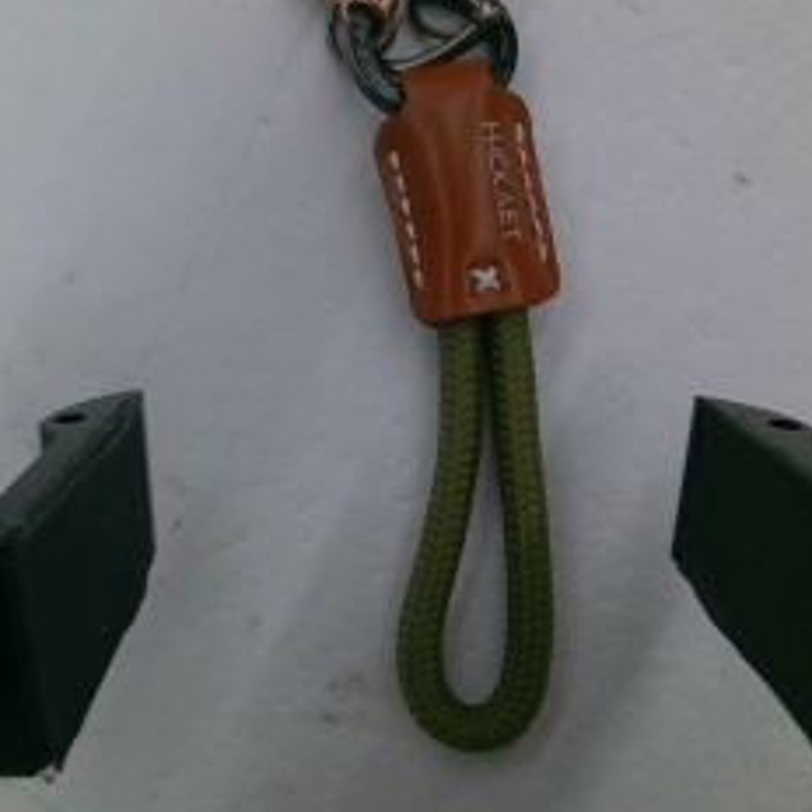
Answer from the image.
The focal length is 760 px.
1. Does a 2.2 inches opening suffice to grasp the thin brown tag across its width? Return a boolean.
true
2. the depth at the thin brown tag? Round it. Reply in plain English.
It's roughly 4 inches from the lens.
